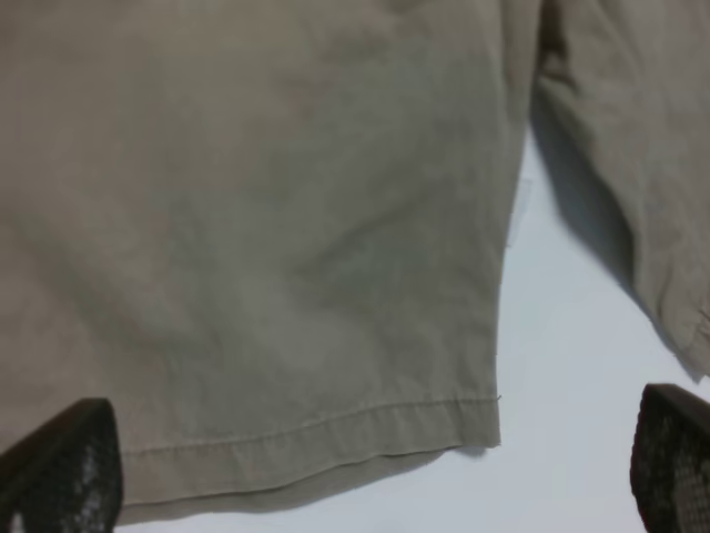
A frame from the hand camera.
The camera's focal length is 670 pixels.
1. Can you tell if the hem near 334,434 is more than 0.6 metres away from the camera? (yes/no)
No.
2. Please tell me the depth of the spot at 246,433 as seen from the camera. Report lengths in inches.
10 inches.
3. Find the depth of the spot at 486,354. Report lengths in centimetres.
29 centimetres.
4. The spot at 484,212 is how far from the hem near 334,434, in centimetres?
11 centimetres.
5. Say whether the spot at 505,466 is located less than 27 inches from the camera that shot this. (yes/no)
Yes.
